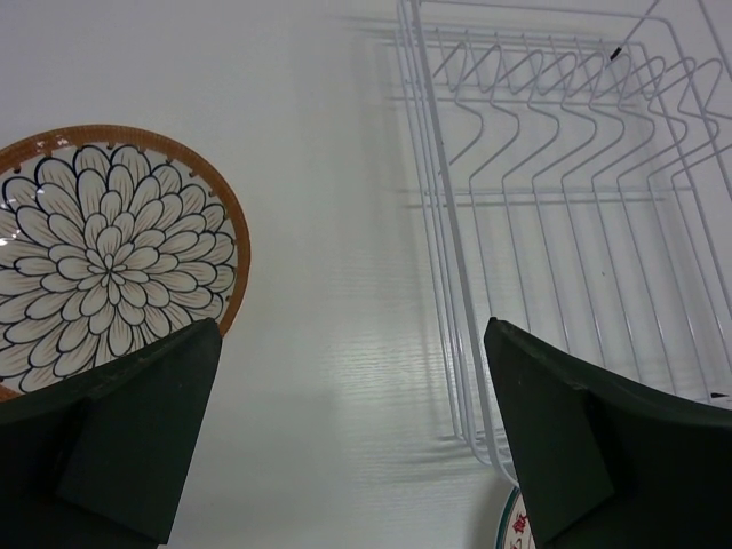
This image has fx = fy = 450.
<question>Taking x to grow rightward, would the offset dx = x_centre - x_object for the dish rack @ (575, 191) be positive or negative?
Options: positive | negative</question>
<answer>negative</answer>
<question>Turning the picture 90 degrees anticlockwise into portrait, which half would hold the plate @ (126, 235), the top or bottom?
Options: bottom | top</question>
<answer>bottom</answer>
